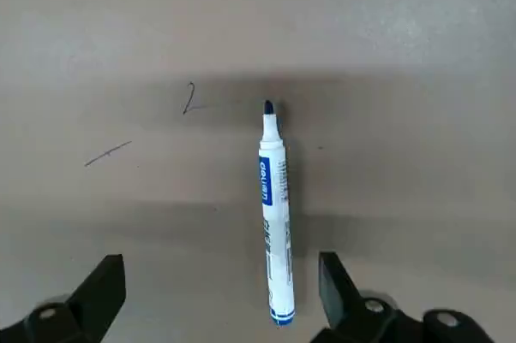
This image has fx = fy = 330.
The alignment correction needed for the marker in the gripper's frame is 2.6 cm right and 0.3 cm up.
Along the gripper's pointing direction, the marker lies ahead of the fingertips by 2.0 cm.
